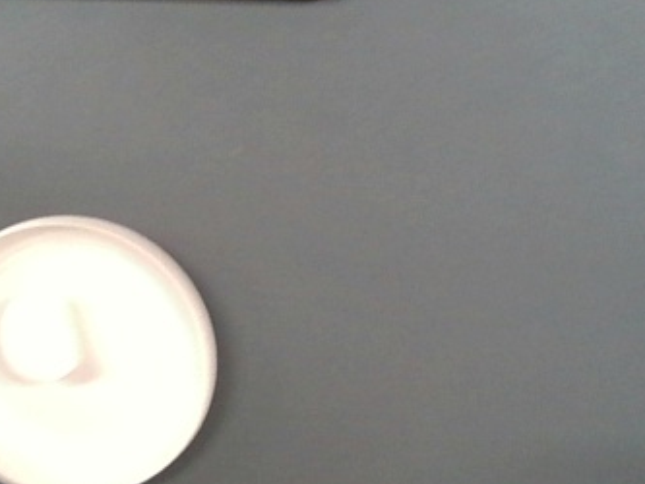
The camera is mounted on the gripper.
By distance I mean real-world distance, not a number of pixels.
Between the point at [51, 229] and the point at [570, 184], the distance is 0.36 metres.
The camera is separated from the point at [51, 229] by 0.50 metres.
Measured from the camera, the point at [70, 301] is 0.51 metres away.
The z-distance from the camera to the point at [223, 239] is 0.52 metres.
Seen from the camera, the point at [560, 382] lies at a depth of 0.55 metres.
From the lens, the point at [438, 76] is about 0.53 metres away.
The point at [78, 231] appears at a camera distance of 0.50 metres.
